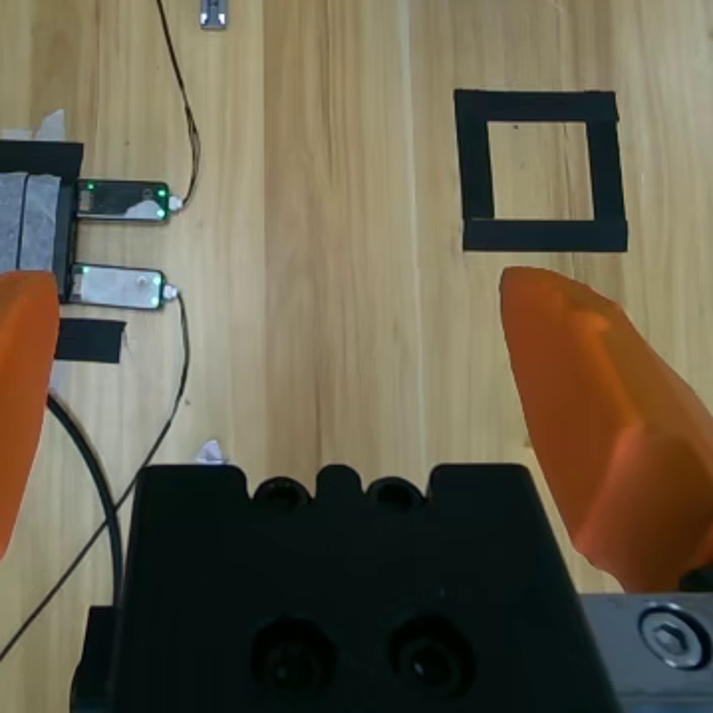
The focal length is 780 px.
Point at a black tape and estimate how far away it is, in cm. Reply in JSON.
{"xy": [477, 108], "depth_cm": 48.3}
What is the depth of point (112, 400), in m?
0.448
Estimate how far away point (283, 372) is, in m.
0.455
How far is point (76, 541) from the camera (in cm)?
43.6
